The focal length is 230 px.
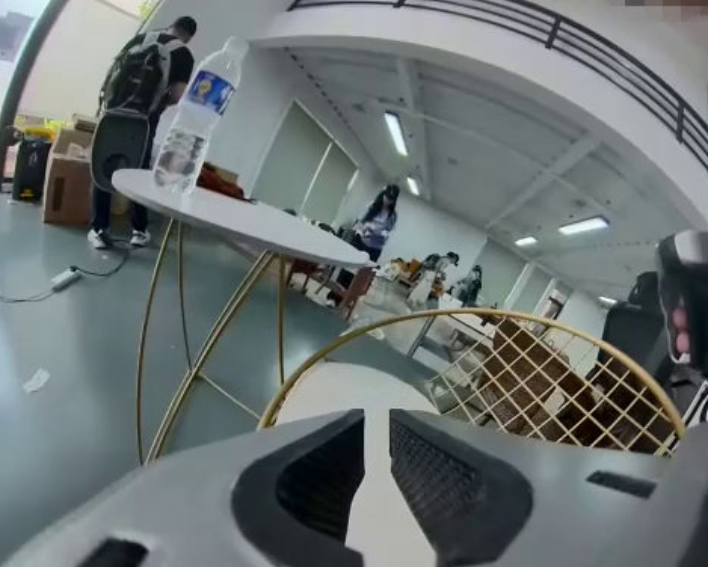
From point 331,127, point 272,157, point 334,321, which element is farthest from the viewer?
point 331,127

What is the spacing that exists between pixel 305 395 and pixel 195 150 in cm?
34.7

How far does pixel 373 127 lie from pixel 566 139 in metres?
3.283

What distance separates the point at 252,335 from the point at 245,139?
10.082 feet

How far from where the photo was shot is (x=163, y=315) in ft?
2.963

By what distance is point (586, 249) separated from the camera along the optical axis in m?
3.125

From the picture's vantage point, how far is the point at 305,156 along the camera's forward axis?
4.180m

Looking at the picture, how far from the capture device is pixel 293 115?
3.345 m

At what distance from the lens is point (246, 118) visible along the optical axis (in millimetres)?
2666

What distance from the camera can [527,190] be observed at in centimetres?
278.4

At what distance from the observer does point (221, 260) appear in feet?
6.029

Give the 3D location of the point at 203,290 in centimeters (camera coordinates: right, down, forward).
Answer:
(-91.4, 2.9, 126.9)

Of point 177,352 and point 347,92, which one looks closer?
point 177,352

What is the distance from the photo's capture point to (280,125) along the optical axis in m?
3.204

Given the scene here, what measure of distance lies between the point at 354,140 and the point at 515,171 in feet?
12.139

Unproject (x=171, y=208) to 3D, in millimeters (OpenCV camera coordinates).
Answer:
(-171, -72, 183)

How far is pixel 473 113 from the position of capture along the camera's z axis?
7.039ft

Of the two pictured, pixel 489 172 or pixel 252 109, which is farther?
pixel 489 172

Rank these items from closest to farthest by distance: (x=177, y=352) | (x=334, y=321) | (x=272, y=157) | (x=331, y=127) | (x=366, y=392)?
(x=366, y=392) < (x=177, y=352) < (x=334, y=321) < (x=272, y=157) < (x=331, y=127)

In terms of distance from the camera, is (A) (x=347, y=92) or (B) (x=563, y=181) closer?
(B) (x=563, y=181)

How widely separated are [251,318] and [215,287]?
1.309ft

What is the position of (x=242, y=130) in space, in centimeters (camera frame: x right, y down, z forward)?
(-155.5, -210.9, 272.6)

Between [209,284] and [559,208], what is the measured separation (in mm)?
4580
